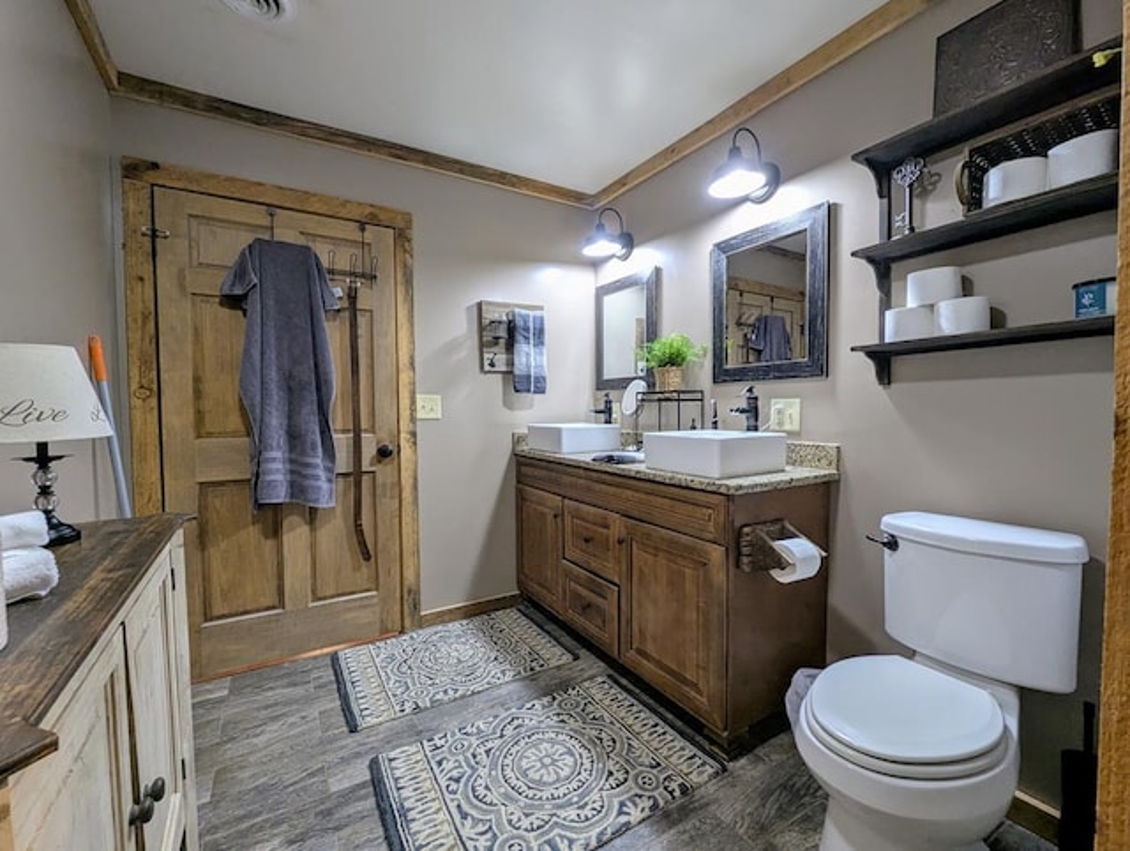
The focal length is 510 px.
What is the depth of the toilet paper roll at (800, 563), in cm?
150.6
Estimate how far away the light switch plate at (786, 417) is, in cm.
195.9
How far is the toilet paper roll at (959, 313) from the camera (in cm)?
139.6
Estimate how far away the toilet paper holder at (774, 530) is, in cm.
156.2
